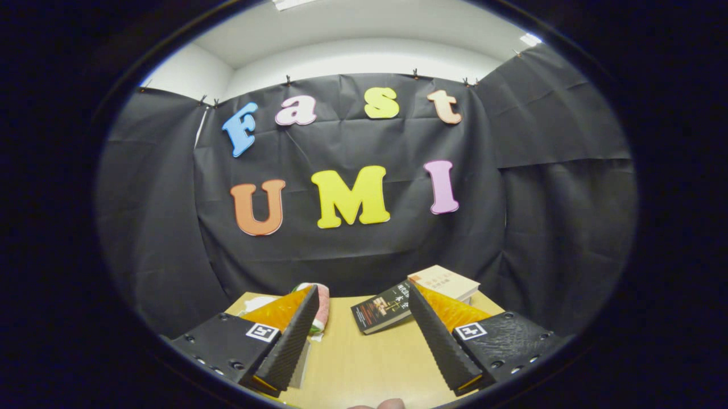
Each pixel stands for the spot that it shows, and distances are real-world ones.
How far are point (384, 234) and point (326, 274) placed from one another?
37.2 cm

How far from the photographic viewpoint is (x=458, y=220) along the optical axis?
35.34 inches

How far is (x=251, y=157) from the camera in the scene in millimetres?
811

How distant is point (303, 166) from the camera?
2.737 feet

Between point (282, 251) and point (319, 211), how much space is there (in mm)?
308

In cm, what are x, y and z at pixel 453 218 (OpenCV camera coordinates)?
(44.4, 7.0, 89.5)

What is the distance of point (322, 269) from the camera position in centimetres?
84.5

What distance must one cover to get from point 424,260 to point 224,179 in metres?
1.225

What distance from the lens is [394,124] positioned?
86.1cm

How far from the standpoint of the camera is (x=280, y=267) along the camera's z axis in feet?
2.702

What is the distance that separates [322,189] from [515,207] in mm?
1042

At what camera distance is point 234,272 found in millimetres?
786

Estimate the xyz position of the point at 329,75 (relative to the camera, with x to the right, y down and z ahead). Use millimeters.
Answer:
(-248, -934, 811)

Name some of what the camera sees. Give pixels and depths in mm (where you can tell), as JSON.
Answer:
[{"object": "square black-and-white marker tag", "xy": [262, 332]}, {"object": "matching tag", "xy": [471, 330]}, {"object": "dark book", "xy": [380, 309], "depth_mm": 547}, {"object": "shoe", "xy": [322, 309]}, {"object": "pale book", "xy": [446, 282], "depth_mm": 579}]

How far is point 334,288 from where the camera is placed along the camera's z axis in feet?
2.787
